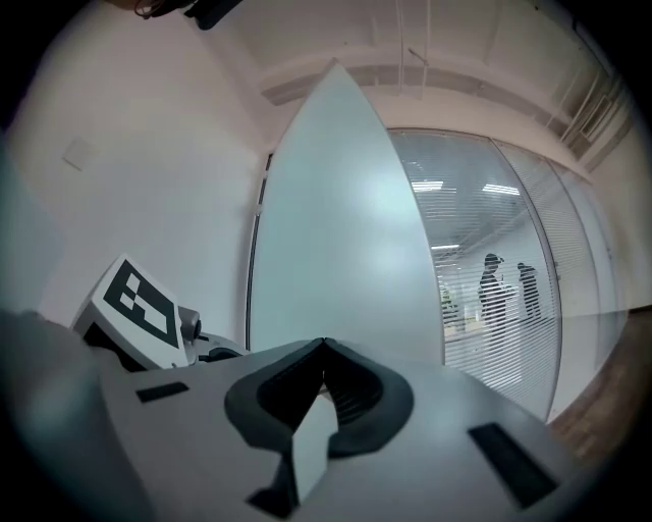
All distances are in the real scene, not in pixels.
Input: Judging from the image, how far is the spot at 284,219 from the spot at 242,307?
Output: 55.4 centimeters.
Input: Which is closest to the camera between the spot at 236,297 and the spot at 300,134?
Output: The spot at 236,297.
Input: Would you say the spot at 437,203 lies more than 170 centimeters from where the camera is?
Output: No.
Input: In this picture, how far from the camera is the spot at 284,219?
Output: 88.1 centimeters.
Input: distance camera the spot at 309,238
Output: 81.6 centimeters.
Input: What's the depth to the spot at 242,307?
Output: 76.0 centimeters.
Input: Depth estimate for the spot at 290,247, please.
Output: 82.3 centimeters.
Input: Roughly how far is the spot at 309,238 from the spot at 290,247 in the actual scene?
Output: 11.2 centimeters.
